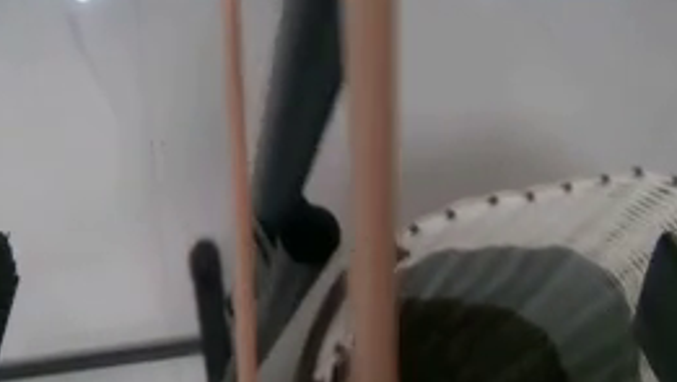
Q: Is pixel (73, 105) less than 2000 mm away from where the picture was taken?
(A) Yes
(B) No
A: (A) Yes
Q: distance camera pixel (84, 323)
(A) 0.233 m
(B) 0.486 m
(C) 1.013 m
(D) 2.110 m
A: (C) 1.013 m
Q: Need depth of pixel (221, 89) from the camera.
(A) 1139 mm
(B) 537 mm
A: (A) 1139 mm
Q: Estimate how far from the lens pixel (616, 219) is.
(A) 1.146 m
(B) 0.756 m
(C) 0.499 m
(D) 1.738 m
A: (B) 0.756 m
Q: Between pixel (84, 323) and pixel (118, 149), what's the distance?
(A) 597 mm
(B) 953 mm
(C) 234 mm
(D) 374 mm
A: (C) 234 mm
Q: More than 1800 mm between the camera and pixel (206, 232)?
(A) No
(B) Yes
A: (A) No
